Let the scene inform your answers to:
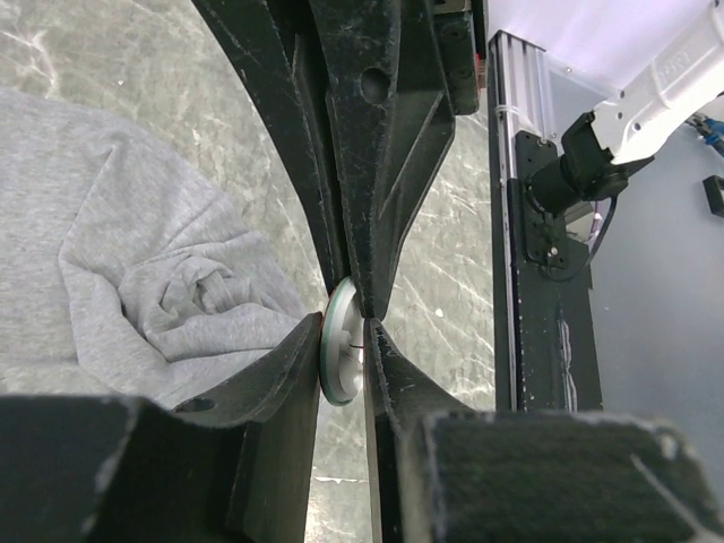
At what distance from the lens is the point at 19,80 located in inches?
15.20

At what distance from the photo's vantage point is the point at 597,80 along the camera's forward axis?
0.757 metres

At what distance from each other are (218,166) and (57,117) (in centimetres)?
14.1

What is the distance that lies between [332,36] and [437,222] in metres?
0.433

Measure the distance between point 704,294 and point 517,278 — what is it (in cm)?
37.6

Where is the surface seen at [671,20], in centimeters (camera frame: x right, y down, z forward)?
(46.9, -38.3, 66.2)

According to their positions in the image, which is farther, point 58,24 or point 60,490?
point 58,24

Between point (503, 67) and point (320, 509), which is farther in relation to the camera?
point (503, 67)

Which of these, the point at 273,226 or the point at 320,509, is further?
the point at 273,226

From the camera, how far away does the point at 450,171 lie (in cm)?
55.5

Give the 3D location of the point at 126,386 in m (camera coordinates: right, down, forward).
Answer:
(-0.156, 0.074, 0.292)

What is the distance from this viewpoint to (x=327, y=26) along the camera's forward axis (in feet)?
0.315

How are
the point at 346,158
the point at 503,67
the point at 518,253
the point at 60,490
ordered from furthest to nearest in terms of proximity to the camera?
the point at 503,67 → the point at 518,253 → the point at 346,158 → the point at 60,490

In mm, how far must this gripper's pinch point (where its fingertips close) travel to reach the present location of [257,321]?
184

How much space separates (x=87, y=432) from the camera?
1.29 inches

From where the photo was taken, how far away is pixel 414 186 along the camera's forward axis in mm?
159

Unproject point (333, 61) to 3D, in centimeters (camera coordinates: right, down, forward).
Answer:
(-0.6, -4.9, 10.2)

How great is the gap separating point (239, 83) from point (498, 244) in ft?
1.163

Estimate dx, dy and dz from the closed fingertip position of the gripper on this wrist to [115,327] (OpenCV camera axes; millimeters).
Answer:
(-159, 18, 147)

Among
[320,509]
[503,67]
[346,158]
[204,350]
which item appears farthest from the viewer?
[503,67]

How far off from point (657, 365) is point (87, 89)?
29.06 inches

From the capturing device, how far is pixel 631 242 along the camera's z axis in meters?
0.650

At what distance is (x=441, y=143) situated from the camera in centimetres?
15.9

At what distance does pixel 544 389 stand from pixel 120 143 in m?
0.503

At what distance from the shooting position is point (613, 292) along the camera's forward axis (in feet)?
1.964

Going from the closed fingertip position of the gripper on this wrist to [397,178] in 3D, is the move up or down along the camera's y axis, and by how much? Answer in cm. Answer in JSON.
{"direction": "up", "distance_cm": 4.8}

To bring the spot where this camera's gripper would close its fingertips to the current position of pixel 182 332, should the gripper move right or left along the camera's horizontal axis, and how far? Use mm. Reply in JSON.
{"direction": "left", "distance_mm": 116}
